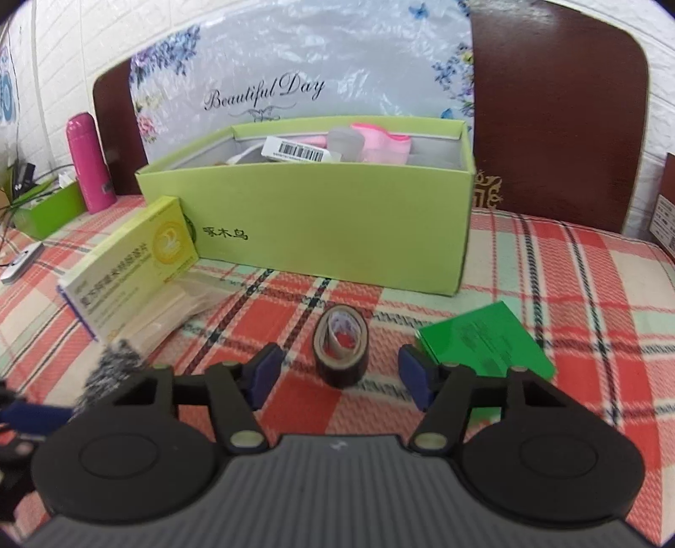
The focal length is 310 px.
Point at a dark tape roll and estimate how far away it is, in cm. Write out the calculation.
Location: (343, 347)
Edge pixels: (311, 345), (368, 346)
Size in the image = √((368 - 311)² + (346 - 345)²) = 57 px
Real size ≈ 2.5 cm
Distance from the camera = focal length · real size / size in the image = 310 · 2.5 / 57 = 13.6 cm
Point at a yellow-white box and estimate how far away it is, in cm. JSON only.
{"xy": [127, 261], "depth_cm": 19.5}
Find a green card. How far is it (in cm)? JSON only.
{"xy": [485, 341], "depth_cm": 15.3}
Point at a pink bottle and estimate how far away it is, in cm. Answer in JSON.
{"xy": [89, 164], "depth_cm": 41.7}
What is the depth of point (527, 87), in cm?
22.9
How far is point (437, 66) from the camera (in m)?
0.25
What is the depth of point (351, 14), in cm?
24.1
